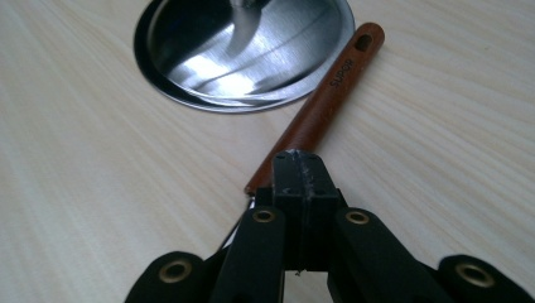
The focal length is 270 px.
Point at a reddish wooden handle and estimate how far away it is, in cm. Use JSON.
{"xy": [328, 95], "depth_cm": 14.0}
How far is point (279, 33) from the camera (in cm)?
17.5
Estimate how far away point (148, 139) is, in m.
0.149
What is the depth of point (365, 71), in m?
0.160
